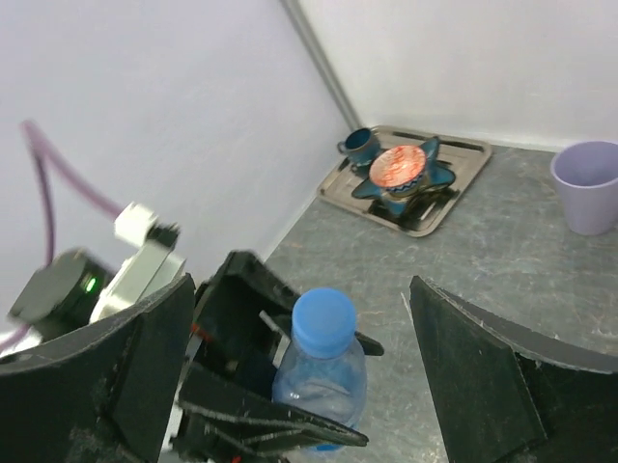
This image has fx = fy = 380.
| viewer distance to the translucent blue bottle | 0.214 metres |
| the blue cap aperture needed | 0.032 metres |
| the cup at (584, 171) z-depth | 0.547 metres |
